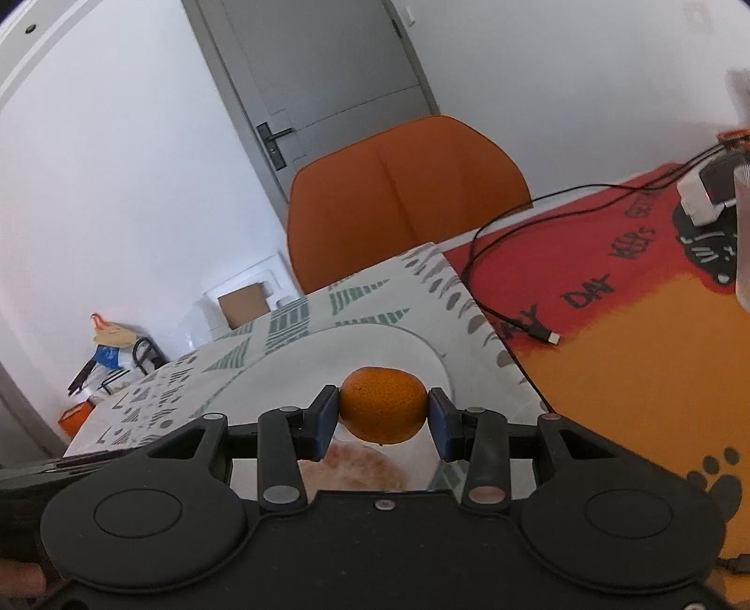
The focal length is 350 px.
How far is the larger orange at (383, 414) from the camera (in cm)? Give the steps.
Physical size ≈ 2.9 cm
Edge pixels: (383, 368), (383, 444)
Apparent size = 444 - 368 = 76 px
Distance = focal length · physical size / apparent size = 350 · 2.9 / 76 = 13.4 cm
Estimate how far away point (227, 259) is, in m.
1.573
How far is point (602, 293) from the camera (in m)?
0.252
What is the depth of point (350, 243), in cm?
64.9
